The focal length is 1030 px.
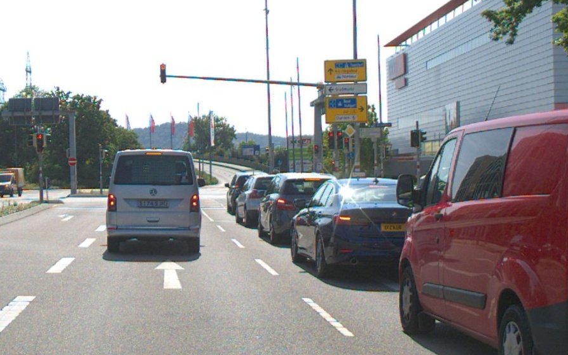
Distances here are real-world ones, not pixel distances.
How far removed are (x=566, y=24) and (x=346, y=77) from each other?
461 inches

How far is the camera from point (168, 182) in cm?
1940

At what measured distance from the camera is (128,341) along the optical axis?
944cm

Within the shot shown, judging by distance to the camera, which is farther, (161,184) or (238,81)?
(238,81)

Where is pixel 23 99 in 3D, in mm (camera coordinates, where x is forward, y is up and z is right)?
(72962, 5393, -18880)

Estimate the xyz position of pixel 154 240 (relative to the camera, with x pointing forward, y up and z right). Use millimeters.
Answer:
(19445, -1157, -2467)

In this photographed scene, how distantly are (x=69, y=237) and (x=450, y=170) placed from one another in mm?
16710

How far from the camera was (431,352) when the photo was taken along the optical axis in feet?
29.8

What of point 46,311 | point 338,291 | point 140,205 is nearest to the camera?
point 46,311

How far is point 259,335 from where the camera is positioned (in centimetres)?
981

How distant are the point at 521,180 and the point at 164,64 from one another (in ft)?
135

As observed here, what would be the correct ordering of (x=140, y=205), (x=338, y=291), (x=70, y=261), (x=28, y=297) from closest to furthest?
(x=28, y=297)
(x=338, y=291)
(x=70, y=261)
(x=140, y=205)

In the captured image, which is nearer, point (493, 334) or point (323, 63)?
point (493, 334)

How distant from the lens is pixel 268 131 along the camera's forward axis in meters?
75.7

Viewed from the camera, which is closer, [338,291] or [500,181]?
[500,181]

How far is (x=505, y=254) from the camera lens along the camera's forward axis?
25.0ft

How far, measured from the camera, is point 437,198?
9.47 m

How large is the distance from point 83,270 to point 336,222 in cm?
411

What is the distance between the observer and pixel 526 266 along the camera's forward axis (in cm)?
734

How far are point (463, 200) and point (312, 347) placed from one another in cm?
183

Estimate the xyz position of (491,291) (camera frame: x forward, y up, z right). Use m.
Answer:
(7.97, -0.82, 1.55)

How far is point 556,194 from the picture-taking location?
22.9ft

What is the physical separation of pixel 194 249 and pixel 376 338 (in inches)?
421
